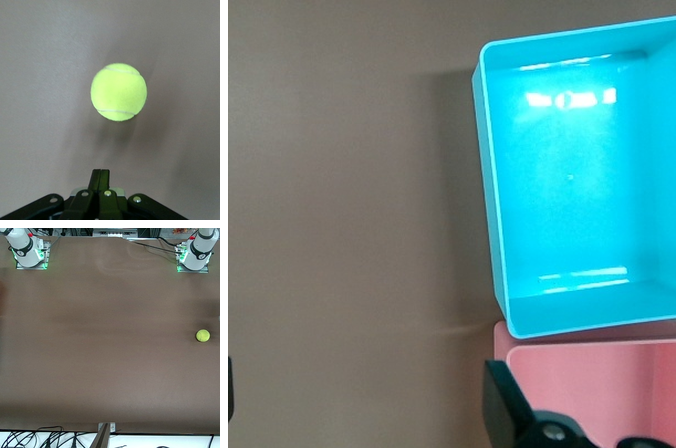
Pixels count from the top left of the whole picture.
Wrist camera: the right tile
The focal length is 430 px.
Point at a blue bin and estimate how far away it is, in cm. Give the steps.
Position in the image: (489, 192)
Edges: (590, 29), (622, 324)
Apparent size = sqrt((622 - 590)^2 + (324 - 29)^2) = 297 px
Real size: about 31.7 cm
Depth = focal length * real size / apparent size = 430 * 31.7 / 297 = 45.9 cm
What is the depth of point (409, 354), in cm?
57.3
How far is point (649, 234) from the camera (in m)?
0.554
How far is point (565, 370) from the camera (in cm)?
57.1
